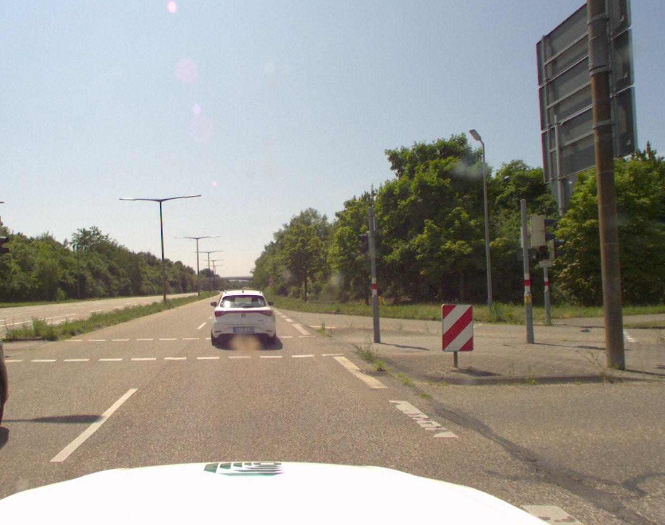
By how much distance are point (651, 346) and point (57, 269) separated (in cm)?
6268

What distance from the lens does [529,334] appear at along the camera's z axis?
1493 centimetres

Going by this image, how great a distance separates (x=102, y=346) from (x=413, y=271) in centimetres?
2387

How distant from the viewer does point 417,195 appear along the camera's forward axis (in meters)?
31.8

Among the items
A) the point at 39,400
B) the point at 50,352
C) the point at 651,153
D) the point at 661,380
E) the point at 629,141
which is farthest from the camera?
the point at 651,153

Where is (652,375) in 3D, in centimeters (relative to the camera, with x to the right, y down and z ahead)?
(475, 175, 840)

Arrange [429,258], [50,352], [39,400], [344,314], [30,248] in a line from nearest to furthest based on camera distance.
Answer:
[39,400], [50,352], [344,314], [429,258], [30,248]

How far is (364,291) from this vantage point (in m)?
40.3

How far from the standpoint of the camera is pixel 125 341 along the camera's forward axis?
41.6 ft

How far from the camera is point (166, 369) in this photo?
27.4 feet

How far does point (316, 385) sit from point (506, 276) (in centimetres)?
2907

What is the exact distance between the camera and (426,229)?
98.1 ft

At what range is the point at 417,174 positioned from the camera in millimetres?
31446

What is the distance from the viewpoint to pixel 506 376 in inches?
302

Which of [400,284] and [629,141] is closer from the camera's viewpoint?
[629,141]

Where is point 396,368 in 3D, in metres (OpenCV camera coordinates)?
(1.02, 1.84, 8.69)

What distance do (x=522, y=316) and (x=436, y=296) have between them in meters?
13.2

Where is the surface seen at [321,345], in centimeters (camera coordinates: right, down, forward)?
(-39, 209, 1222)

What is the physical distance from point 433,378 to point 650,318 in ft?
53.0

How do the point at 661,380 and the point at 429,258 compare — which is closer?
the point at 661,380

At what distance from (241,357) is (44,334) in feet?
24.0

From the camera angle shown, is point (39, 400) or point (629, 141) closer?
point (39, 400)

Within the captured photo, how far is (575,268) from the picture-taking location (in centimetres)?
2964
